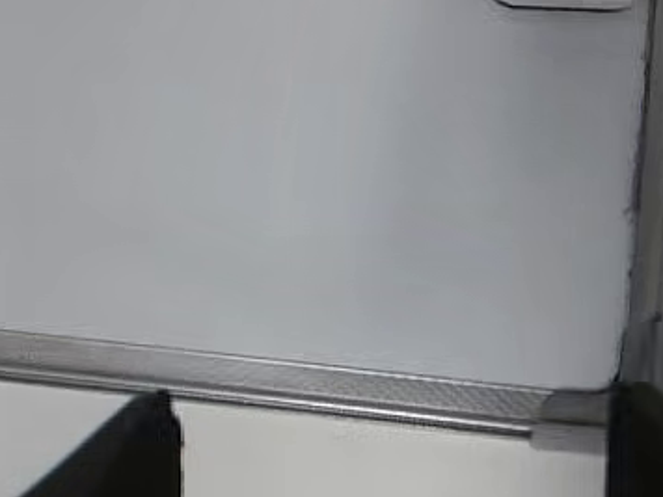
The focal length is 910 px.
camera depth of pixel (216, 380): 32 centimetres
measured depth of pixel (215, 129): 33 centimetres
est. distance pixel (570, 442) to pixel (263, 389): 11 centimetres
which nearer pixel (54, 67) vs pixel (570, 442): pixel (570, 442)
lens-to-pixel (304, 376) distance: 32 centimetres
pixel (263, 389) observed depth: 32 centimetres
estimated depth of pixel (125, 69): 34 centimetres
